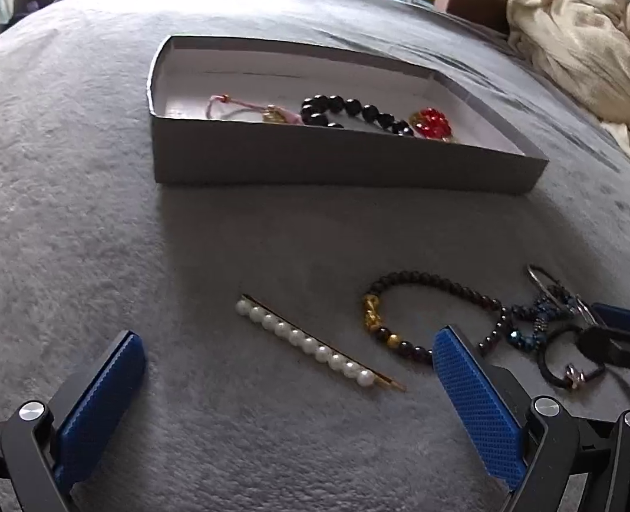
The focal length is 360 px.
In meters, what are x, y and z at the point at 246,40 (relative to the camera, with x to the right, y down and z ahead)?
(-0.061, -0.198, 0.288)

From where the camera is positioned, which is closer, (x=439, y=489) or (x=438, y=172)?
(x=439, y=489)

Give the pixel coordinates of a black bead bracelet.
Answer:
(350, 112)

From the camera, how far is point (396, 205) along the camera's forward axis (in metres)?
0.20

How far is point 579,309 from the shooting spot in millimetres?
172

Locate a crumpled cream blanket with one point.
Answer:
[603,62]

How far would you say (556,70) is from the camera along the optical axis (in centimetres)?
85.1

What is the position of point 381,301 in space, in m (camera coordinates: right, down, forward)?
(0.028, 0.019, 0.152)

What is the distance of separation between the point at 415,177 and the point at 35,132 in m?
0.26

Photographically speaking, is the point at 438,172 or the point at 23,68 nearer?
the point at 438,172

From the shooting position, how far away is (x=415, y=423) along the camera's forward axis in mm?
109

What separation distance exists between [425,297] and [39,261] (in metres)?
0.17

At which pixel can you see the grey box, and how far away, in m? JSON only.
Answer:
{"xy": [338, 162], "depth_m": 0.189}

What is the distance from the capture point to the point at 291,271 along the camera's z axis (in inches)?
5.99

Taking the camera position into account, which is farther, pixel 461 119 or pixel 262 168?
pixel 461 119

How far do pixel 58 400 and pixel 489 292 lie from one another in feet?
0.61

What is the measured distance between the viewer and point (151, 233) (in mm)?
147

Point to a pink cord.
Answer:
[232, 109]

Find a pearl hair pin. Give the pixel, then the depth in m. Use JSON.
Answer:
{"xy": [320, 344], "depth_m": 0.125}

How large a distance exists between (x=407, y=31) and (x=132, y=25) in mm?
599

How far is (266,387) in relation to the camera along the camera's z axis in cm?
10.9

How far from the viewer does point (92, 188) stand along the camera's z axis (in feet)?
0.52
